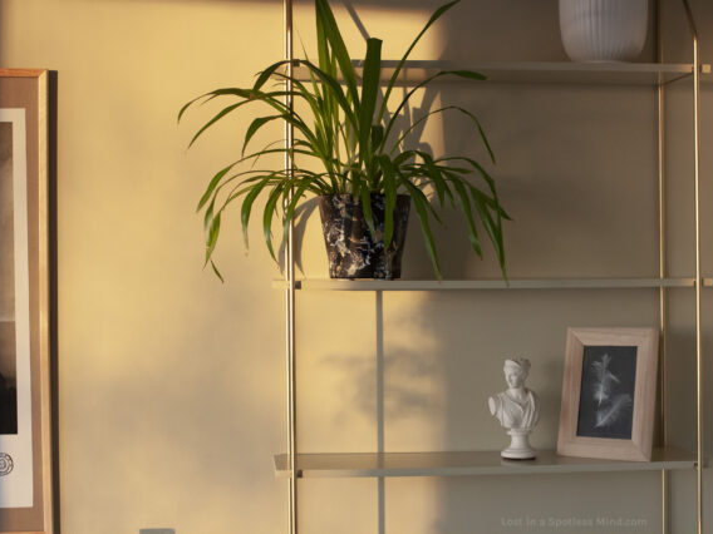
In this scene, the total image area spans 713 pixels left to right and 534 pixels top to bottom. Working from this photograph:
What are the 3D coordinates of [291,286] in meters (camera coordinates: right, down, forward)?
(-0.15, 0.04, 1.94)

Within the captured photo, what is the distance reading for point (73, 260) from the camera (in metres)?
2.15

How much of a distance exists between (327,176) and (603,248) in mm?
759

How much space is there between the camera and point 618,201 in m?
2.24

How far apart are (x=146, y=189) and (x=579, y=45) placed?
3.65 feet

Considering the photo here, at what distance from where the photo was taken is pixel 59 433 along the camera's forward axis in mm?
2144

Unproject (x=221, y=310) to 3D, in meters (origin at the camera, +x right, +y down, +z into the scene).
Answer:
(-0.34, 0.11, 2.17)

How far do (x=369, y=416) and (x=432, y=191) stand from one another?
23.6 inches

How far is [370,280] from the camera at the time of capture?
1953mm

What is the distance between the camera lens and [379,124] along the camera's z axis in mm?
1989

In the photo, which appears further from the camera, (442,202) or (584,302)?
(584,302)

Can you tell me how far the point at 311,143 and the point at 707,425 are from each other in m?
1.24

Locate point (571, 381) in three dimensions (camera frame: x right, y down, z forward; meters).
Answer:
(0.53, 0.28, 2.10)

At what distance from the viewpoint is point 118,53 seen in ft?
7.05

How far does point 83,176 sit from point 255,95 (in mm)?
559

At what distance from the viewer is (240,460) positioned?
2.18 metres

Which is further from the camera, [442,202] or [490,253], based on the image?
[490,253]

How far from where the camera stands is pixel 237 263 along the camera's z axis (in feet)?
7.14

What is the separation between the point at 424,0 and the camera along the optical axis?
2.21 meters

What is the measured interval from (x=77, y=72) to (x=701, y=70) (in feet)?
4.98
